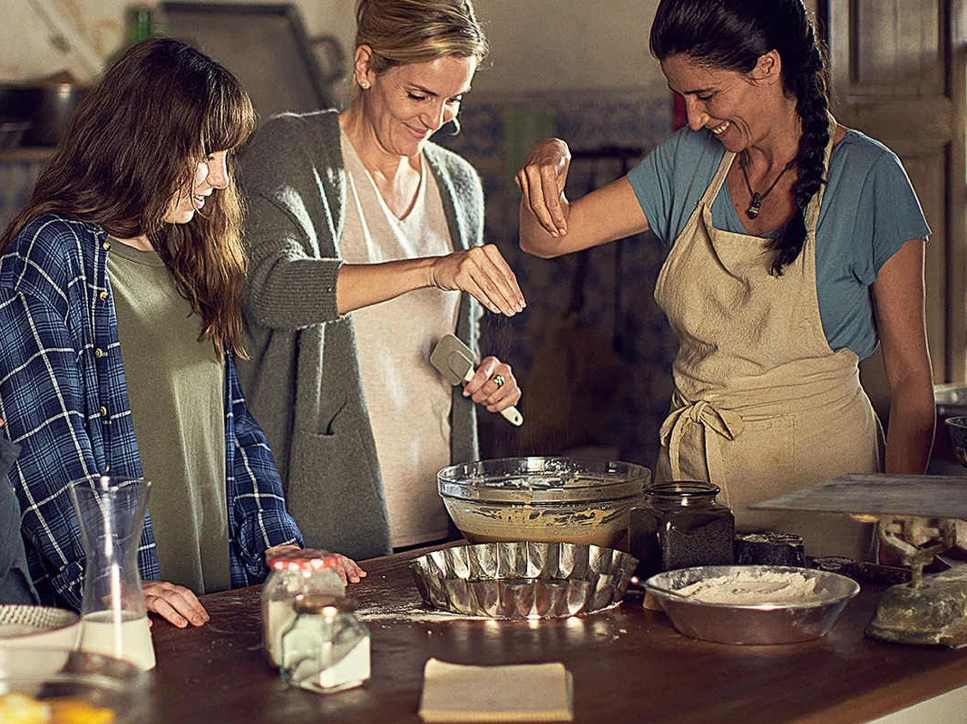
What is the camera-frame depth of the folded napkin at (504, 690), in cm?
175.1
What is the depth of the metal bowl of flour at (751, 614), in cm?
195.5
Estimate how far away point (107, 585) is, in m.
1.814
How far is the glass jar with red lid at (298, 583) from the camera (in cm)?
185.1
